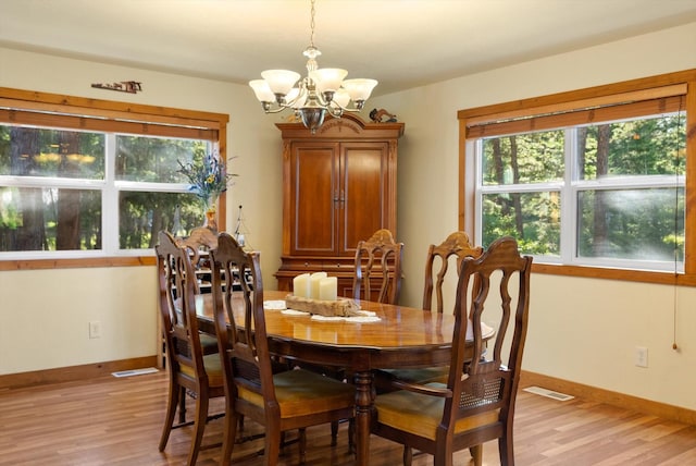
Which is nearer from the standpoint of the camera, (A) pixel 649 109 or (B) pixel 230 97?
(A) pixel 649 109

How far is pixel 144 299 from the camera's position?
5.05 meters

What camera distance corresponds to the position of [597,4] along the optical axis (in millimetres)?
3398

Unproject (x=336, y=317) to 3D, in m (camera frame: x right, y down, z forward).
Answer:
(-0.05, 0.40, 2.97)

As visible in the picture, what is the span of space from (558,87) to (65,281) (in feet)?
12.7

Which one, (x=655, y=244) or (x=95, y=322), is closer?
(x=655, y=244)

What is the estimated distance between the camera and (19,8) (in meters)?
3.54

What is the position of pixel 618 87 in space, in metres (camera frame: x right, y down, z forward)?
(1.77, -0.95, 4.10)

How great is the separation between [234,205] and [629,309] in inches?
128

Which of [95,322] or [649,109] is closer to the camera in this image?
[649,109]

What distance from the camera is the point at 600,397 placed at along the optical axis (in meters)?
4.21

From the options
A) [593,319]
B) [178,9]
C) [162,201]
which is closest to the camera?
[178,9]

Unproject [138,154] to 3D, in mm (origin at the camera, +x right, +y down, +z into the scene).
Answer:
(-1712, -645, 5117)

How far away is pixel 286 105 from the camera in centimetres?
331

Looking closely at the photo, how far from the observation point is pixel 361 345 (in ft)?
7.70

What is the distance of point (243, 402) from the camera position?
266 centimetres

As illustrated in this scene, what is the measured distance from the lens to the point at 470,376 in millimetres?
2309

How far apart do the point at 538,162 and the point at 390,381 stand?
2.84 meters

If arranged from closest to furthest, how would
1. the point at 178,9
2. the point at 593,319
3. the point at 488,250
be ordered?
the point at 488,250 < the point at 178,9 < the point at 593,319

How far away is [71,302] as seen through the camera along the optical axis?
472cm

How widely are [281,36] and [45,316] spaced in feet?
8.75

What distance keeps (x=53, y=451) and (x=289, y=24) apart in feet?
8.87

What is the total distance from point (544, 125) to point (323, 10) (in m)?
1.96
